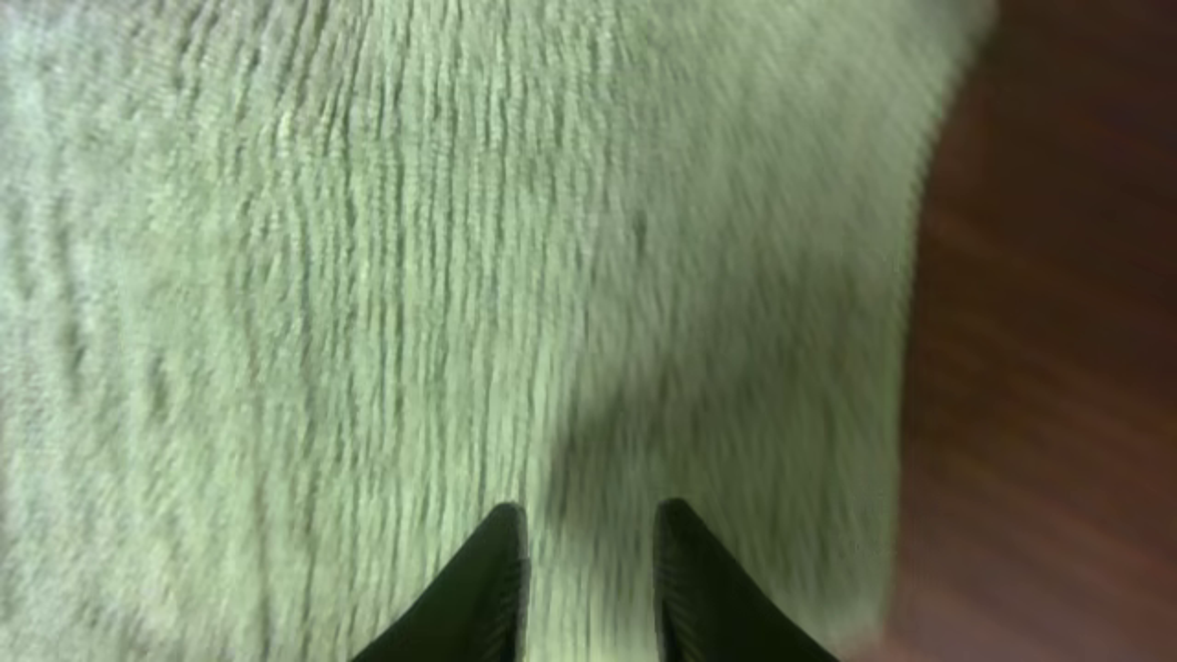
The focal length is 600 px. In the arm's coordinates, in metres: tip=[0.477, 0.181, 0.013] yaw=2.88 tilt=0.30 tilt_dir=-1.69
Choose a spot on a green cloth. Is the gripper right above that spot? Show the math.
Green cloth: pixel (455, 256)
Going straight down, the gripper lands at: (587, 496)
Offset right in the picture ≈ -0.024 m
Offset up in the picture ≈ 0.046 m
Picture right, in the arm's axes = (cos(yaw), sin(yaw)) = (cos(2.88), sin(2.88)) = (-0.966, 0.259)
Picture up, in the arm's axes = (-sin(yaw), cos(yaw)) = (-0.259, -0.966)
Move = offset right × picture right + offset up × picture up = -0.024 × (-0.966, 0.259) + 0.046 × (-0.259, -0.966) = (0.011, -0.051) m
New position = tip + move = (0.477, 0.181) + (0.011, -0.051) = (0.488, 0.130) m
Distance to move = √(0.011² + (-0.051)²) = 0.052 m
Lined up (within 0.02 m)? 0.052 ≥ 0.02, so no
